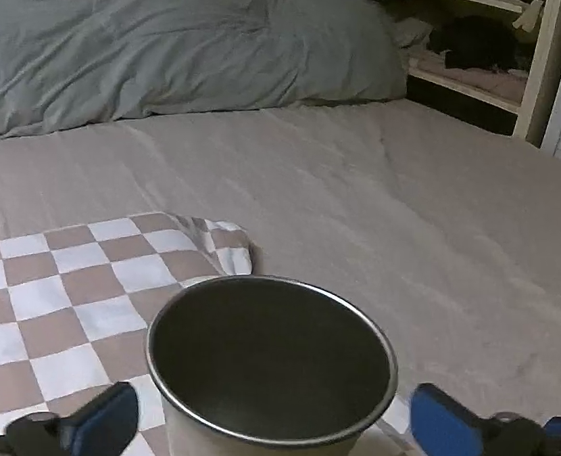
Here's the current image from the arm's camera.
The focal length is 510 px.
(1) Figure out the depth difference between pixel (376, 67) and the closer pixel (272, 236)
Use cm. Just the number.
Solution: 66.6
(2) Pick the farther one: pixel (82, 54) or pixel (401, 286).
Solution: pixel (82, 54)
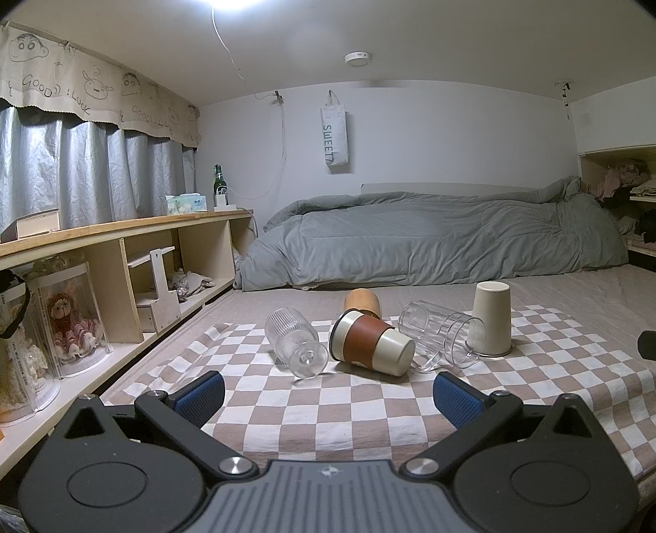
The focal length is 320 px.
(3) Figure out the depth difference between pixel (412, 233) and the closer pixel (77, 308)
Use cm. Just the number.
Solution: 69.2
